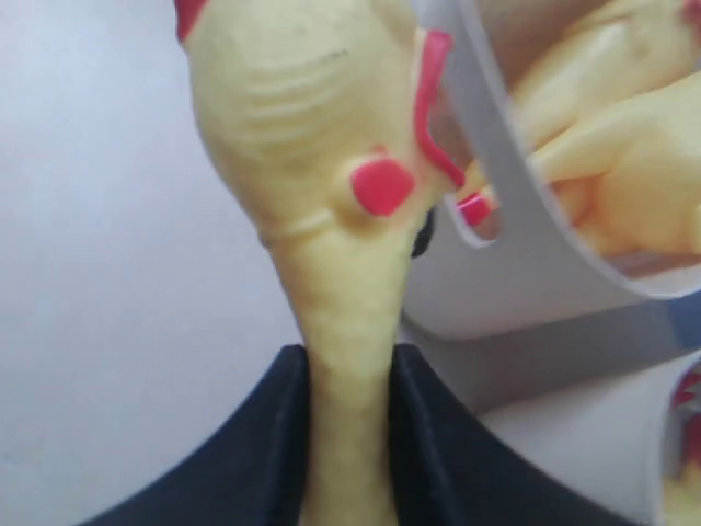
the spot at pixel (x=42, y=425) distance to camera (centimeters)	24.2
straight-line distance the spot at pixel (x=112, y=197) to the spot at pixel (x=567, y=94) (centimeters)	25.2
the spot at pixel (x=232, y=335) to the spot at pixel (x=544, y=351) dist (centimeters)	20.9
